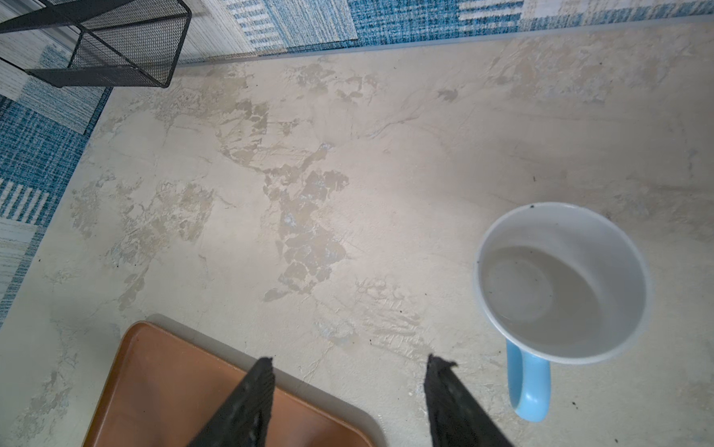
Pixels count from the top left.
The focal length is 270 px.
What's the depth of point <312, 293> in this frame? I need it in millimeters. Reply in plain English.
The z-distance from the camera to point <312, 293> is 311mm.

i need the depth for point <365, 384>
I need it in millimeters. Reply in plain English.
From the viewpoint of this photo, point <365, 384> is 269mm away.

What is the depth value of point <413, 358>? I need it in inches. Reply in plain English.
Point <413, 358> has a depth from the camera of 10in.

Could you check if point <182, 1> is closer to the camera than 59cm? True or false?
true

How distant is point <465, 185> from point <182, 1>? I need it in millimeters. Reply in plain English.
The actual distance between point <182, 1> and point <465, 185> is close to 462mm.

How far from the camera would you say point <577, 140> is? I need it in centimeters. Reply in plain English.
Relative to the camera, point <577, 140> sits at a depth of 27cm.

